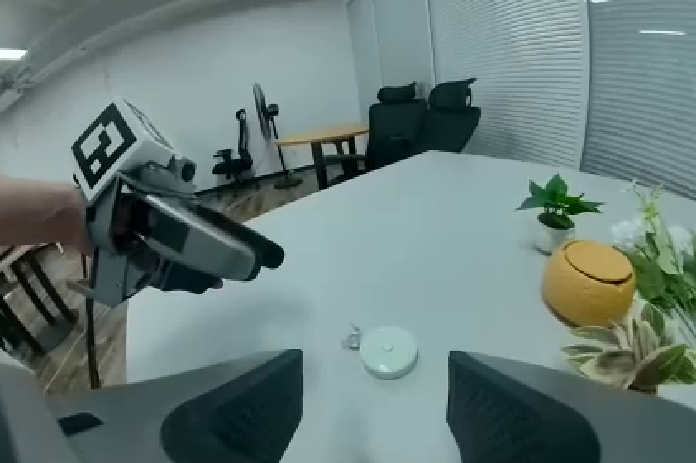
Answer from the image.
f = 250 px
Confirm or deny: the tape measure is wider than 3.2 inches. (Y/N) N.
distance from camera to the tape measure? Maybe 8.4 inches.
